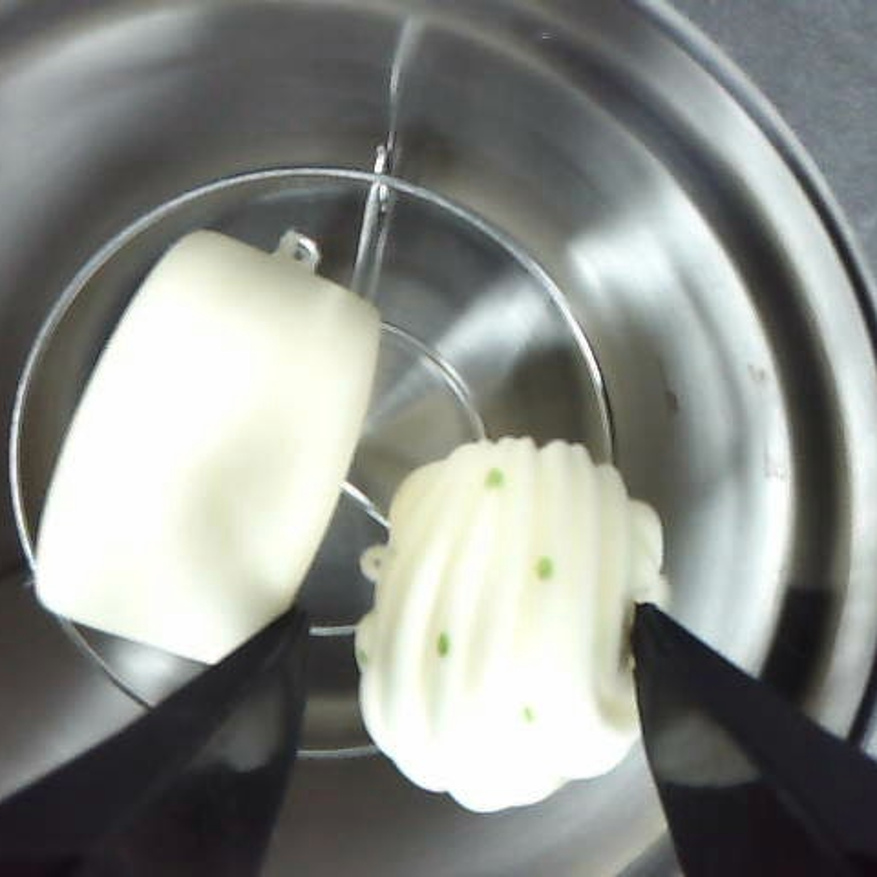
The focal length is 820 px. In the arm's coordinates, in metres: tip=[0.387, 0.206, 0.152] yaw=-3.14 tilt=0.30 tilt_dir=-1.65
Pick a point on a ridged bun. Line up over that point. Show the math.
Ridged bun: pixel (472, 631)
Where the gripper would land: (475, 630)
Gap right in the picture: about 0.000 m
Gap up in the picture: about -0.001 m
Picture right, in the arm's axes = (cos(yaw), sin(yaw)) = (cos(-3.14), sin(-3.14)) = (-1.000, -0.002)
Picture up, in the arm's axes = (-sin(yaw), cos(yaw)) = (0.002, -1.000)
Move = gap right * picture right + gap up * picture up = 0.000 * (-1.000, -0.002) + (-0.001) * (0.002, -1.000) = (0.000, 0.001) m
New position = tip + move = (0.387, 0.206) + (0.000, 0.001) = (0.387, 0.207) m
Length of the move = sqrt(0.000^2 + 0.001^2) = 0.001 m
Lined up already (within 0.02 m)? 0.001 < 0.02, so yes
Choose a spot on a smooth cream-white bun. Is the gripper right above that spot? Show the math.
Smooth cream-white bun: pixel (209, 448)
Where the gripper would land: (475, 630)
Gap right in the picture: about -0.036 m
Gap up in the picture: about 0.028 m
Picture right, in the arm's axes = (cos(yaw), sin(yaw)) = (cos(-3.14), sin(-3.14)) = (-1.000, -0.002)
Picture up, in the arm's axes = (-sin(yaw), cos(yaw)) = (0.002, -1.000)
Move = gap right * picture right + gap up * picture up = -0.036 * (-1.000, -0.002) + 0.028 * (0.002, -1.000) = (0.036, -0.028) m
New position = tip + move = (0.387, 0.206) + (0.036, -0.028) = (0.423, 0.178) m
Length of the move = sqrt(0.036^2 + (-0.028)^2) = 0.046 m
Lined up (within 0.02 m)? 0.046 >= 0.02, so no
